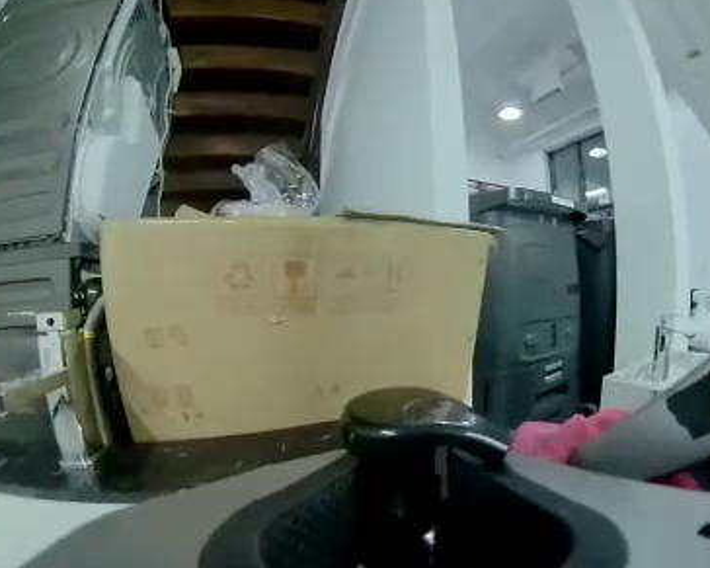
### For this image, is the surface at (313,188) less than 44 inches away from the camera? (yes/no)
yes

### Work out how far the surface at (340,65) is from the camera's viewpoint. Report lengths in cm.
Close to 156 centimetres.

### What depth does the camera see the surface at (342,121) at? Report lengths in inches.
63 inches, roughly.

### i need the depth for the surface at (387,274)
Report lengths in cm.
The depth is 37 centimetres.

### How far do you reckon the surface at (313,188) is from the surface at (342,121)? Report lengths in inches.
Roughly 52 inches in a straight line.

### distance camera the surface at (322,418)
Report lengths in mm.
Roughly 369 millimetres from the viewpoint.

